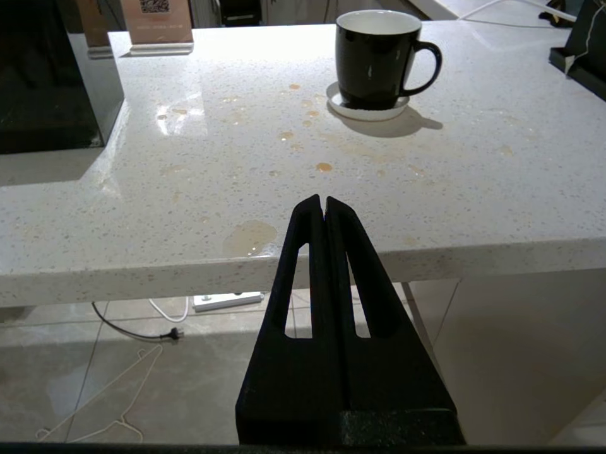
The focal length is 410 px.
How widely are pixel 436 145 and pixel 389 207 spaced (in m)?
0.125

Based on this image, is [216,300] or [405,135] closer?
[405,135]

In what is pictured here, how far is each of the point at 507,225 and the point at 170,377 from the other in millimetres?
1037

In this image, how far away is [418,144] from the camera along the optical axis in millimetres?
452

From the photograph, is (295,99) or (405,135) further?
(295,99)

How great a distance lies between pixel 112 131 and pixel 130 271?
224 mm

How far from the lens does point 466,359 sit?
94.0cm

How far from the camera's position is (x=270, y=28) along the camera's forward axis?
759 millimetres

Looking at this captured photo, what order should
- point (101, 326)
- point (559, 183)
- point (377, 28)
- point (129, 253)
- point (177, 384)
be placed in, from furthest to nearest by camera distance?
1. point (101, 326)
2. point (177, 384)
3. point (377, 28)
4. point (559, 183)
5. point (129, 253)

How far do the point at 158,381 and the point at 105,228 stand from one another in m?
0.922

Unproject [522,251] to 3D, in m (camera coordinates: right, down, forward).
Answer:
(0.180, 0.021, 0.345)

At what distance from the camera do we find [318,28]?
2.488 ft

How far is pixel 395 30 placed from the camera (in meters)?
0.460

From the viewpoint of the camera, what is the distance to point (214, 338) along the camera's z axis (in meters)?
1.220

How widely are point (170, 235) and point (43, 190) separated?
0.149 metres

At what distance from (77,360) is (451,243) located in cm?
119.4

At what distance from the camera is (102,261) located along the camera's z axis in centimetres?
31.3

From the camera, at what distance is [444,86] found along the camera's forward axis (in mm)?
568

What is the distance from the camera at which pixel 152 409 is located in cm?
106.7

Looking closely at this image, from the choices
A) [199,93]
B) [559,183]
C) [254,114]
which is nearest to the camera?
[559,183]

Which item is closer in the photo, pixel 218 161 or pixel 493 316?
pixel 218 161

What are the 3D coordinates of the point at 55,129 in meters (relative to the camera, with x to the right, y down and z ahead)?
(-0.255, -0.100, 0.416)

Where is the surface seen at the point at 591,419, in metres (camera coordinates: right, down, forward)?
(0.433, 0.290, 0.628)
